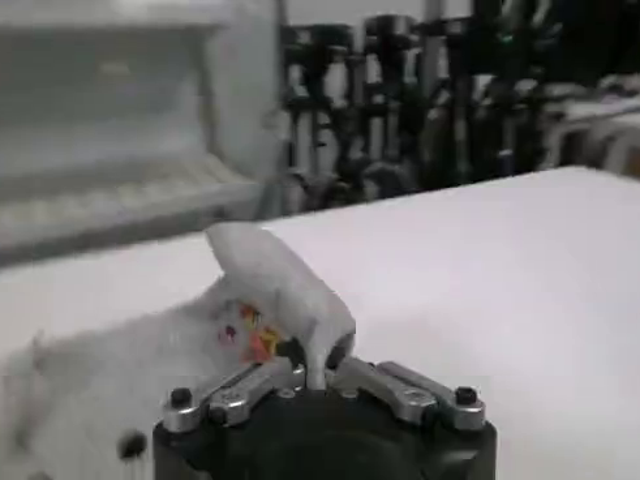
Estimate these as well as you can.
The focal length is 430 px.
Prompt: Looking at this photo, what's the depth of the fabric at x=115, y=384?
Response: 317 mm.

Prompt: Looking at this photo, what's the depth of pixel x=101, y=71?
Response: 1055 mm.

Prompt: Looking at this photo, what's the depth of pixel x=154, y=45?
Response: 1102 mm.

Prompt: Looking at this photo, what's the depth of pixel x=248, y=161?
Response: 1097 mm.

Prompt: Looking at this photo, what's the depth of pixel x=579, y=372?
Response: 346 mm.

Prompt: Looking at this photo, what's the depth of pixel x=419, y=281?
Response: 473 mm.

